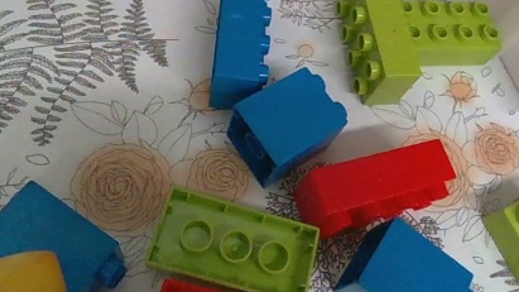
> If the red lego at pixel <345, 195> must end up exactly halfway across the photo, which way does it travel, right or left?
Left.
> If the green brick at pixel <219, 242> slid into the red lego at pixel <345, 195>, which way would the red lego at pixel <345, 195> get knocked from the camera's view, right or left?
Right.
